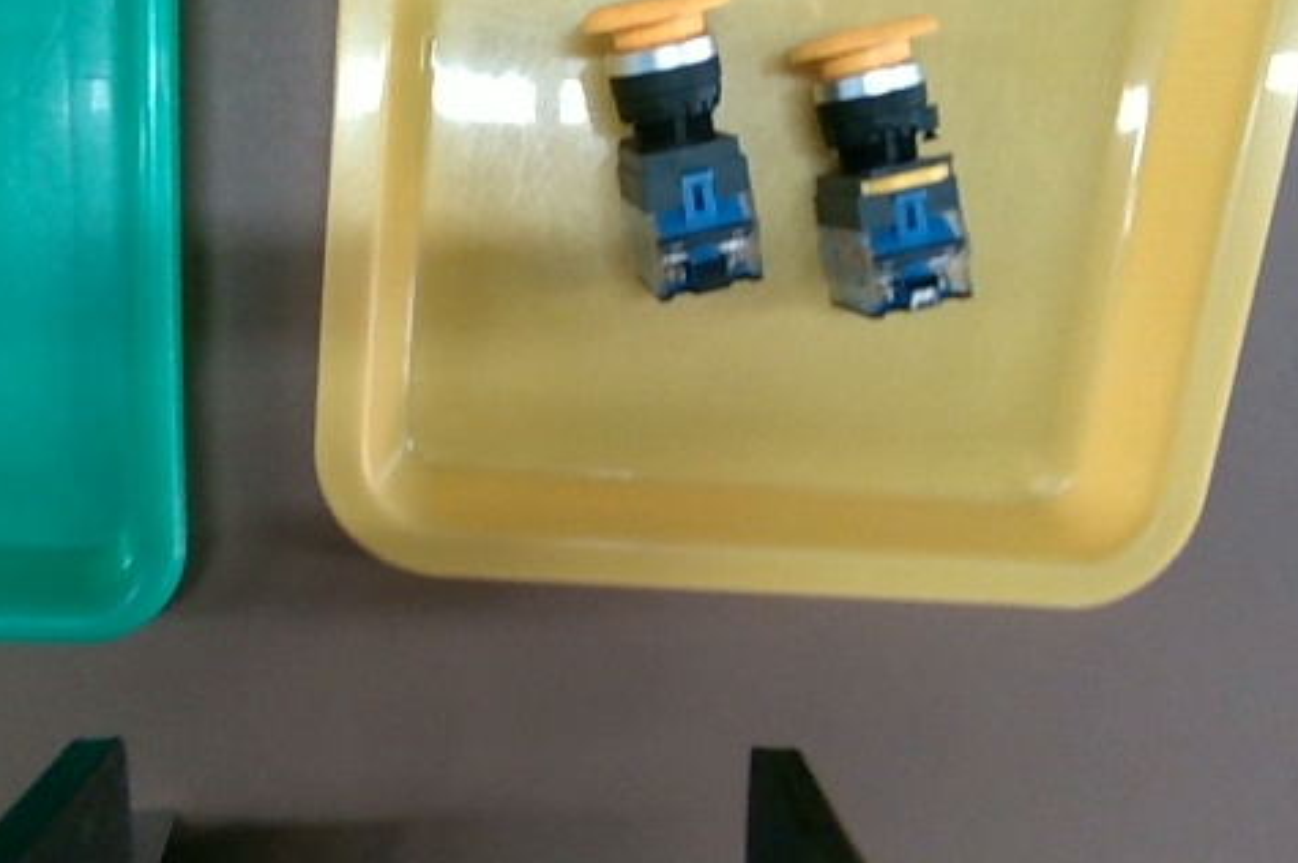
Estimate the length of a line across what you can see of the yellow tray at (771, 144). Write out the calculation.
Physical size ~ 26.5 cm
Edge pixels: (336, 122), (1278, 171)
Apparent size = sqrt((1278 - 336)**2 + (171 - 122)**2) = 943 px
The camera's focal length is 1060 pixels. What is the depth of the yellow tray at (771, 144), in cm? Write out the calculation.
Distance = focal length * physical size / apparent size = 1060 * 26.5 / 943 = 29.8 cm
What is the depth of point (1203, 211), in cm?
30.9
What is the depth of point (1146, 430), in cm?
32.4
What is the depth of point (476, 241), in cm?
31.0
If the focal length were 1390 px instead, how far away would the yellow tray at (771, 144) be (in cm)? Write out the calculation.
Distance = focal length * physical size / apparent size = 1390 * 26.5 / 943 = 39.1 cm
